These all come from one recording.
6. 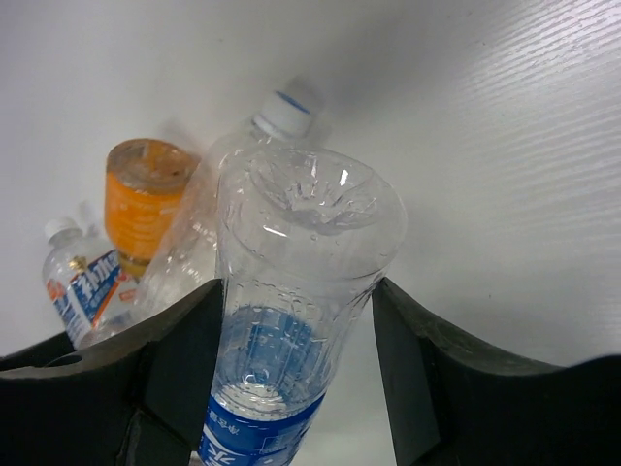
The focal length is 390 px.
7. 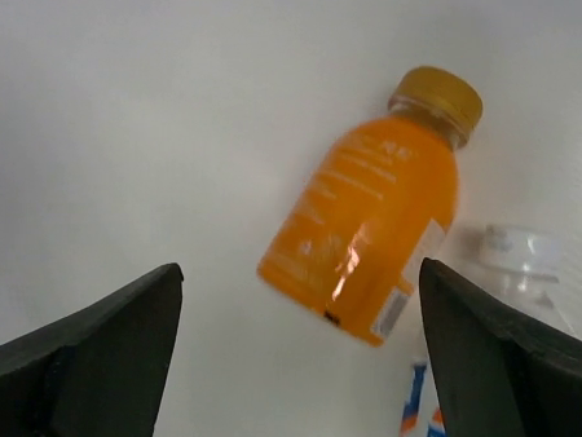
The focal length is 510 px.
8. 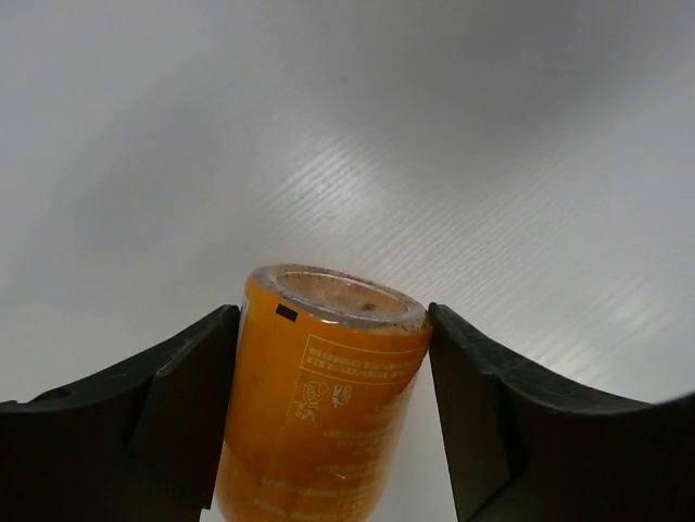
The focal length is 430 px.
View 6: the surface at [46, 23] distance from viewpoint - 40cm
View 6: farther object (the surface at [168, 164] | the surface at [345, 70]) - the surface at [168, 164]
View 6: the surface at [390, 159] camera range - 22cm
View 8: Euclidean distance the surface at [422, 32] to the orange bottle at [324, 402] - 19cm
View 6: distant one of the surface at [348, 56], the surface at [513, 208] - the surface at [348, 56]
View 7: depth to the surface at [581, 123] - 22cm
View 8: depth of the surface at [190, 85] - 21cm
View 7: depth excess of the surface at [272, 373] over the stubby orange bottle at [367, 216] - 8cm
